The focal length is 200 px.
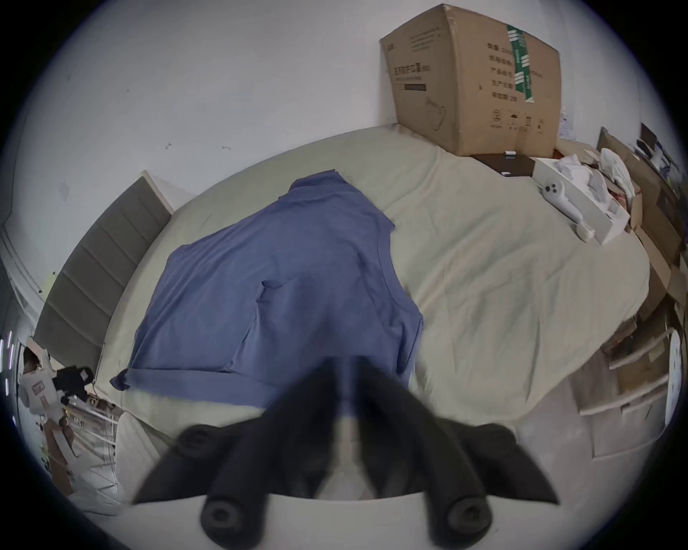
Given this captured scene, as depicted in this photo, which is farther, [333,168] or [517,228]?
[333,168]

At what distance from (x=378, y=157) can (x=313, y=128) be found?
0.57 meters

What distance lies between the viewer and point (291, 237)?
398mm

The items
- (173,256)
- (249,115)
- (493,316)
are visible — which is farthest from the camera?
(249,115)

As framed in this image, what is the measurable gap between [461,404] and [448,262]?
0.19m

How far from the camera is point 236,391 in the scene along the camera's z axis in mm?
215

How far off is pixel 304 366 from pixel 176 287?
1.439ft

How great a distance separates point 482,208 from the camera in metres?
0.33

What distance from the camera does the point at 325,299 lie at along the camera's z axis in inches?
11.19

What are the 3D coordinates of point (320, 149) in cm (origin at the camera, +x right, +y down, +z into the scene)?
(-10.1, -55.0, 77.4)

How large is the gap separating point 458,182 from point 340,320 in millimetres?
410

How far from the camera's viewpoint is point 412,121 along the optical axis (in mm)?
701

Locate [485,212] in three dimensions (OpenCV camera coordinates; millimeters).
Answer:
(269, -119, 316)

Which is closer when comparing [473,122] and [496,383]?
[496,383]

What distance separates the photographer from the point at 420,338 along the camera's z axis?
0.22 metres

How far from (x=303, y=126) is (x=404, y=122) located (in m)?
0.51

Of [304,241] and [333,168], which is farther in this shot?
[333,168]

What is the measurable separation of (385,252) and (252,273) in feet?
0.80

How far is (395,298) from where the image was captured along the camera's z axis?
0.25 meters

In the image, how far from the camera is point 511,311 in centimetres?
20.1

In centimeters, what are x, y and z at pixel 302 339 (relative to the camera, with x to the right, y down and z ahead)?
(-5.3, 8.2, 25.0)

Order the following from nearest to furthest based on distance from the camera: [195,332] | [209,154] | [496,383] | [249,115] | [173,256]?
[496,383] < [195,332] < [173,256] < [249,115] < [209,154]

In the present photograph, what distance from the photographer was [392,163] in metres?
0.52
